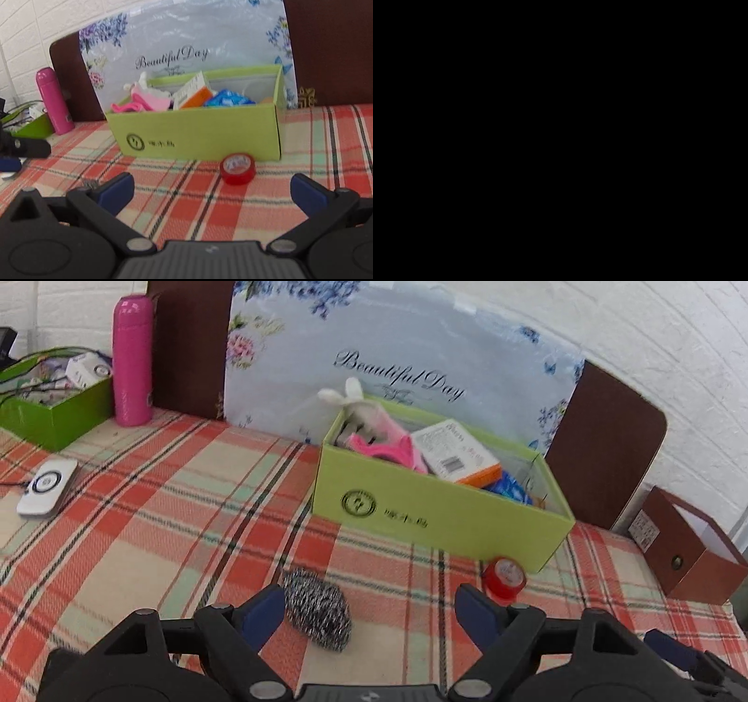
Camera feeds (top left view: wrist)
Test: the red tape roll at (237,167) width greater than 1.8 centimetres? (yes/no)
Yes.

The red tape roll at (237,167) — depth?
30.9 centimetres.

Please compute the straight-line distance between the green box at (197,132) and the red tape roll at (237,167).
7.5 centimetres.

